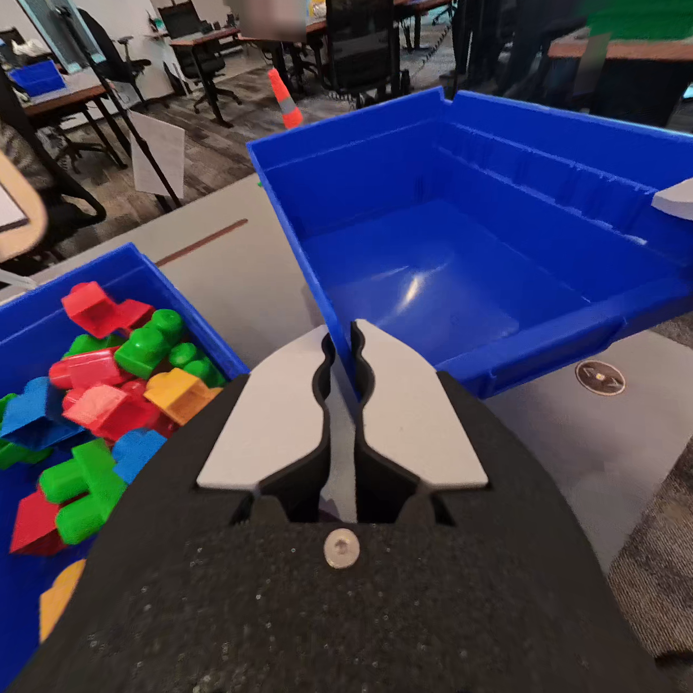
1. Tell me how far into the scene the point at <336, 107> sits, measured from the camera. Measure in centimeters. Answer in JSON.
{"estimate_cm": 328.9}
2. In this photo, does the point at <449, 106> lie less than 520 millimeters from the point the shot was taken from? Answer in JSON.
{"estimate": true}
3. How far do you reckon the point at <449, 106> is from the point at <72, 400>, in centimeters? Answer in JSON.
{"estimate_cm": 42.6}
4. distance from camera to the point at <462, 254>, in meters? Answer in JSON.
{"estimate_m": 0.277}
